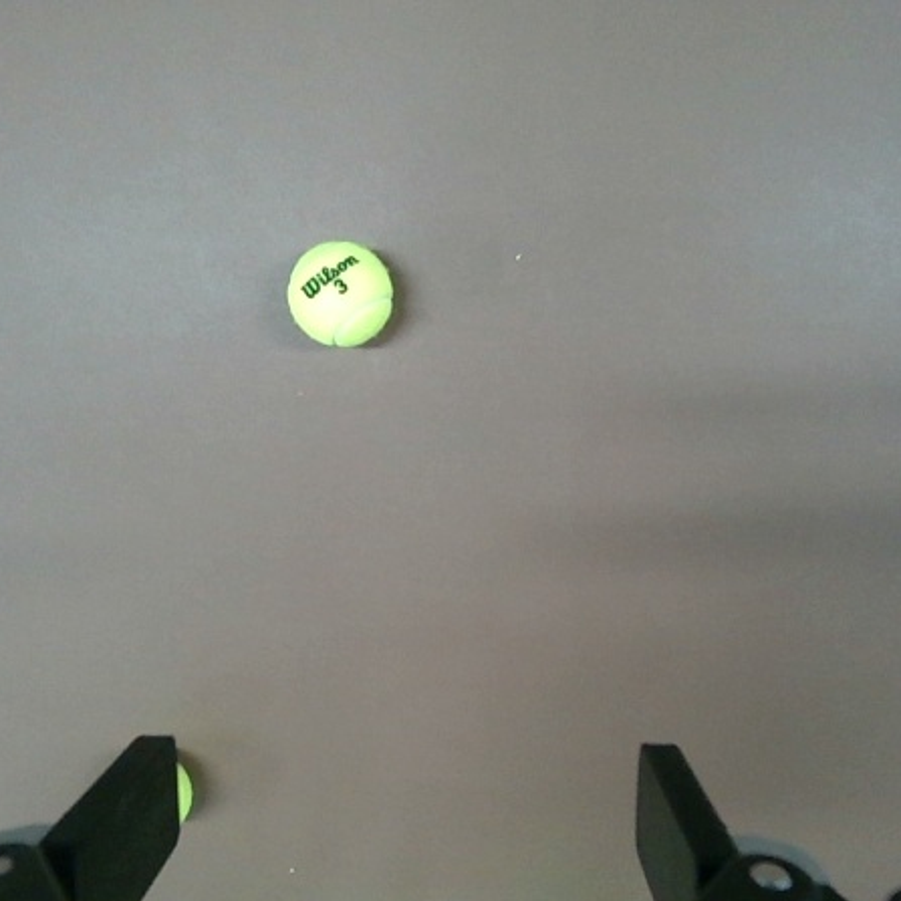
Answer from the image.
Input: How far forward must the end effector still travel before its fingertips draw even with the tennis ball at [341, 287]?
Output: 13.6 inches.
Input: lateral offset of the tennis ball at [341, 287] from the gripper fingers?
Output: 2.5 inches left.
Input: Am I supposed to move up or down in my camera frame to point at the tennis ball at [341, 287]?
Output: Up.
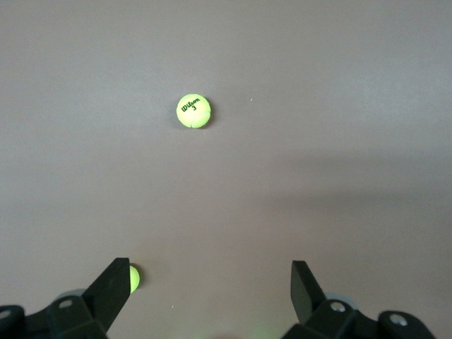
Input: How far forward must the end effector still travel before its fingertips draw even with the tennis ball at [193, 107]?
Output: 15.1 inches.
Input: lateral offset of the tennis ball at [193, 107] from the gripper fingers?
Output: 2.3 inches left.
Input: Am I supposed to move up or down in my camera frame to point at the tennis ball at [193, 107]?
Output: Up.
